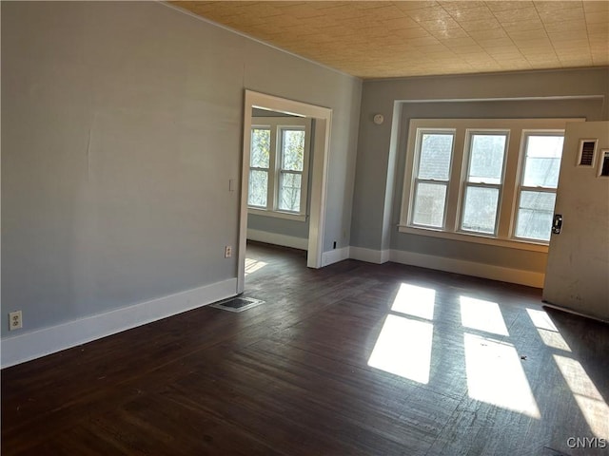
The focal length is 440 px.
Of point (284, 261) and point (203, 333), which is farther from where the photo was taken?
point (284, 261)

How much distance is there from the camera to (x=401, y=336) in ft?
12.0

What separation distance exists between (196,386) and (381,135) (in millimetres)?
4373

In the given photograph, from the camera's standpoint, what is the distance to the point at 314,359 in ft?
10.3

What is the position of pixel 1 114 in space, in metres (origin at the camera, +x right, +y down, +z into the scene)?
(-1.73, -0.65, 2.50)

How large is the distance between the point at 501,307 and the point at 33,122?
175 inches

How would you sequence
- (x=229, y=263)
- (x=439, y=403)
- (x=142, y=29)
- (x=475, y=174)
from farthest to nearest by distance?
(x=475, y=174)
(x=229, y=263)
(x=142, y=29)
(x=439, y=403)

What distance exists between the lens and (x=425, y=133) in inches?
239

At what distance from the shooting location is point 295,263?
6008 mm

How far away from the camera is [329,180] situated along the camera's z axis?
5.77m

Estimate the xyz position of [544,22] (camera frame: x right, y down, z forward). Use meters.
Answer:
(1.79, -1.53, 3.25)

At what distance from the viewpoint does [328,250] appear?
600 centimetres

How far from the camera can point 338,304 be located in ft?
14.5

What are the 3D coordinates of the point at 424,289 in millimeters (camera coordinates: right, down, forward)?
(1399, 713, 5090)

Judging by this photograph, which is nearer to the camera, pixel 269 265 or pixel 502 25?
pixel 502 25

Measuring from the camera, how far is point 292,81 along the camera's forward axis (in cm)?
479

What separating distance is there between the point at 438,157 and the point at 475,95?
0.98 meters

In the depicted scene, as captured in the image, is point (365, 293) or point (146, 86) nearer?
point (146, 86)

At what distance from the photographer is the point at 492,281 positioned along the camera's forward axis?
18.5ft

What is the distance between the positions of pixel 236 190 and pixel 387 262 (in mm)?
2940

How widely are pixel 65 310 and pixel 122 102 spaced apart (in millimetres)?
1516

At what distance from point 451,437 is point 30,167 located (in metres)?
2.89

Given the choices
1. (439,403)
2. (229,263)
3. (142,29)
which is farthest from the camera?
(229,263)
